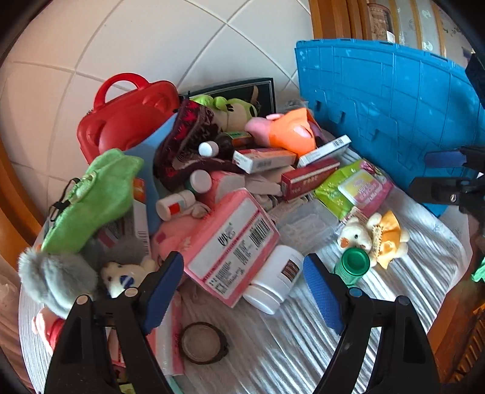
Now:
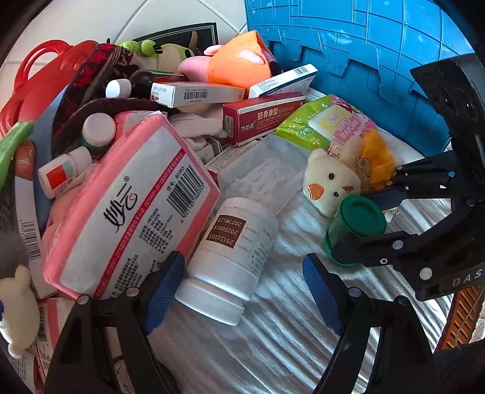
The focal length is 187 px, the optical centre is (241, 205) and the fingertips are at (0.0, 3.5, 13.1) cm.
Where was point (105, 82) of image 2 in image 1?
[194, 136]
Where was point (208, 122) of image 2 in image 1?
[271, 186]
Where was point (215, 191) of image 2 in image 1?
[277, 234]
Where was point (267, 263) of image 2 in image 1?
[298, 279]
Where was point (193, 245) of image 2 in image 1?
[261, 263]
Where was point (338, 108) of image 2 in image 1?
[363, 173]
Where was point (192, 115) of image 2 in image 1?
[260, 176]
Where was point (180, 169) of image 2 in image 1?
[257, 221]
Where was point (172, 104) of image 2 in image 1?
[250, 171]
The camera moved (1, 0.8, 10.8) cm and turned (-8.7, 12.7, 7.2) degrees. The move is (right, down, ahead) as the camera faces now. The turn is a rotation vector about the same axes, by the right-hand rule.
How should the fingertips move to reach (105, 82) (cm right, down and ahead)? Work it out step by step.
Same point in image 1: (194, 136)
Lens distortion: too large to triangulate
Depth by eye: about 14.3 cm
Right of the camera: about -16.6 cm
Down from the camera: about -15.0 cm
From the fingertips = (right, down, depth) - fingertips = (-16.6, -15.0, 14.3) - (0.0, 3.5, 13.1) = (-16.6, -18.5, 1.2) cm
Is that point where the fingertips would close? no
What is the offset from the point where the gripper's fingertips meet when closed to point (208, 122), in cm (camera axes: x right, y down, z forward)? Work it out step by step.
Same point in image 1: (271, 186)
Lens distortion: too large to triangulate
Depth by eye: about 17.7 cm
Right of the camera: about -3.4 cm
Down from the camera: about -8.5 cm
From the fingertips = (right, down, depth) - fingertips = (-3.4, -8.5, 17.7) - (0.0, 3.5, 13.1) = (-3.4, -12.0, 4.6) cm
Is that point where the fingertips would close? no
